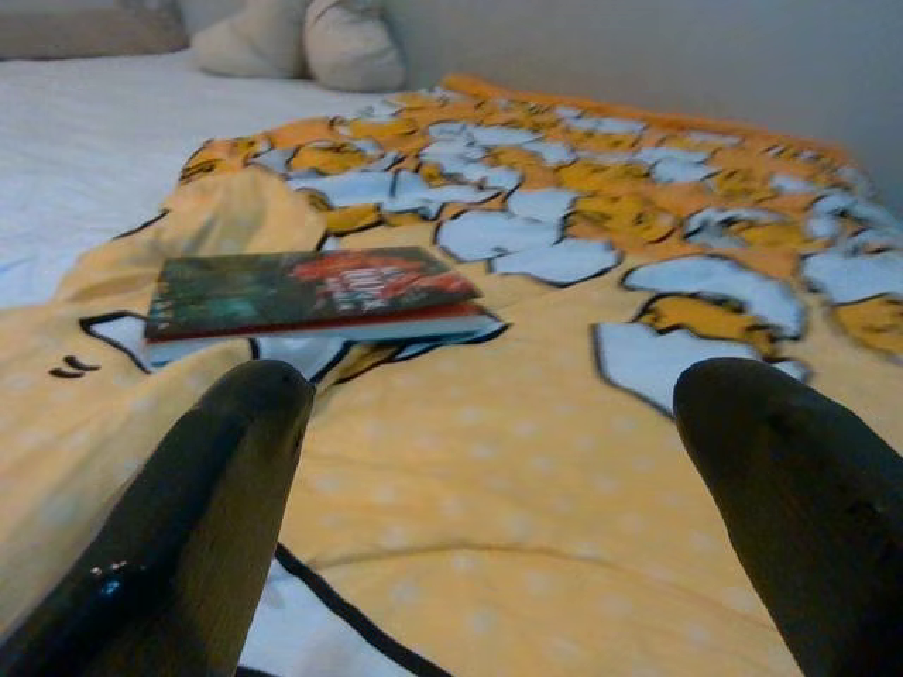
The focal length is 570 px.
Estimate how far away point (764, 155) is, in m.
0.902
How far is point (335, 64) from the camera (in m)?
1.138
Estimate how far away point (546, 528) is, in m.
0.243
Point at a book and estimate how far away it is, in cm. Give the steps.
Pixel: (304, 294)
Opposite edges: (146, 313), (475, 288)
Size in pixels = √((475 - 146)² + (313 - 288)²) = 330 px
Physical size ≈ 19.5 cm
Distance from the camera = focal length × physical size / size in pixels = 570 × 19.5 / 330 = 33.7 cm
